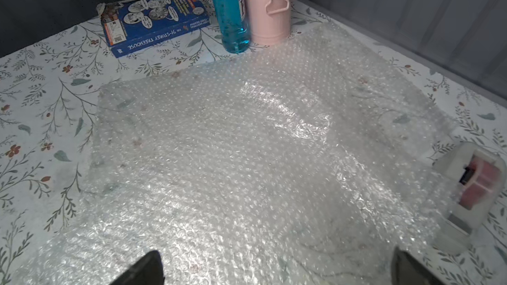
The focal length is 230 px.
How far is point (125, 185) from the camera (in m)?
0.306
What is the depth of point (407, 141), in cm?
34.2
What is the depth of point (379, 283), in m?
0.249
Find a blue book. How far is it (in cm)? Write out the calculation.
Pixel: (149, 19)
Endpoints: (105, 33), (198, 0)
Size in the image = sqrt((198 - 105)**2 + (33 - 0)**2) = 99 px
True size ~ 18.8 cm
Depth = focal length * true size / size in the image = 230 * 18.8 / 99 = 43.7 cm
